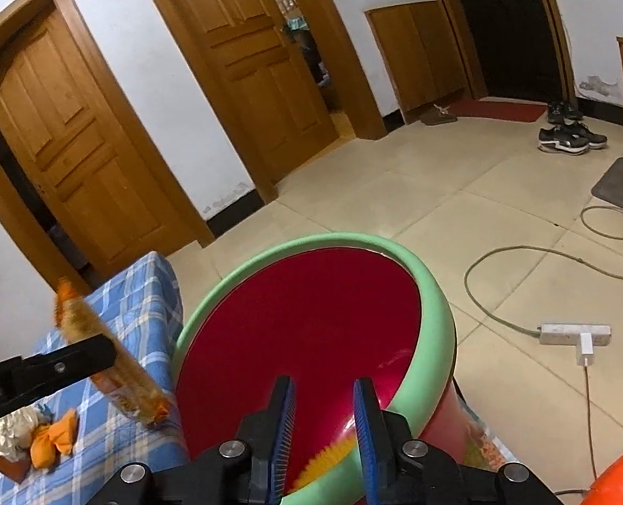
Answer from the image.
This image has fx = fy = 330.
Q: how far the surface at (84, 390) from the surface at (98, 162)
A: ~75.4 inches.
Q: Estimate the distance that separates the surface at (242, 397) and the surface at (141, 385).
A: ~7.2 inches.
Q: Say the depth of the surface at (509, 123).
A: ~65.0 inches.
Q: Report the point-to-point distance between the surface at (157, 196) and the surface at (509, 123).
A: ~85.6 inches.
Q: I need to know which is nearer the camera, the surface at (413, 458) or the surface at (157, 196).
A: The surface at (413, 458).
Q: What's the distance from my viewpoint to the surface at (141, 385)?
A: ~6.3 inches.
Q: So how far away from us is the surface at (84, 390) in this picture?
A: ~9.8 inches.
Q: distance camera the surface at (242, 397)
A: ~12.7 inches.
